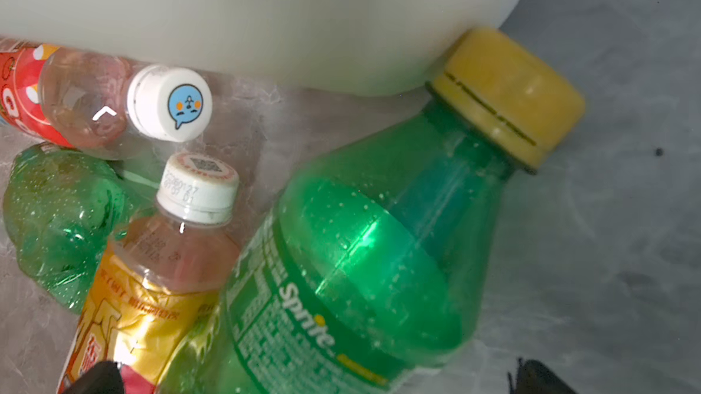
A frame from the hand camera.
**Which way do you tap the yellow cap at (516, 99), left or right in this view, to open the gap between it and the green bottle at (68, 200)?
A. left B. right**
B

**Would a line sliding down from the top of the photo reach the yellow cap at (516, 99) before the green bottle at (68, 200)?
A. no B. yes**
B

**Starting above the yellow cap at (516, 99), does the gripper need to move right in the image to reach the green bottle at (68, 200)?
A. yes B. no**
B

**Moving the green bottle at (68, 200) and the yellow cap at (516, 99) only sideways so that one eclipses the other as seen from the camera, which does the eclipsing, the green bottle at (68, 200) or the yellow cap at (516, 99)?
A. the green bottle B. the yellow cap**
B

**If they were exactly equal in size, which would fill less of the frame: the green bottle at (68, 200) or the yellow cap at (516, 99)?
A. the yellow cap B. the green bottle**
B

